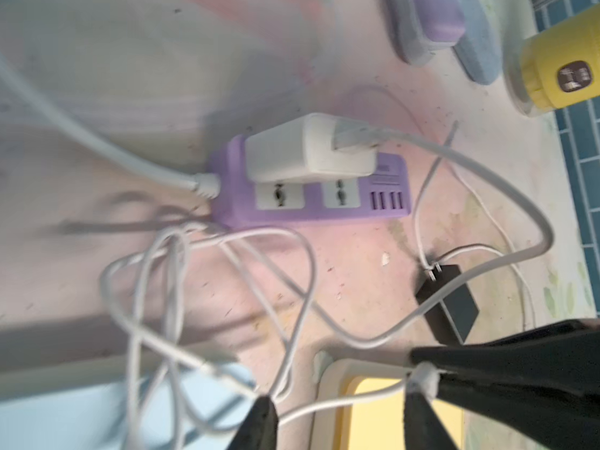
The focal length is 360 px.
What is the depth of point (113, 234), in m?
0.181
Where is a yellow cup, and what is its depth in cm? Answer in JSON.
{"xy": [590, 55], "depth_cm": 45.9}
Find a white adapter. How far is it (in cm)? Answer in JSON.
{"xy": [292, 154], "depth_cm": 16.8}
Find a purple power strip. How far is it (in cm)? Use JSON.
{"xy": [371, 197], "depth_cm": 26.4}
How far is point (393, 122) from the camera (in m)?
0.344
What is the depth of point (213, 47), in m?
0.233
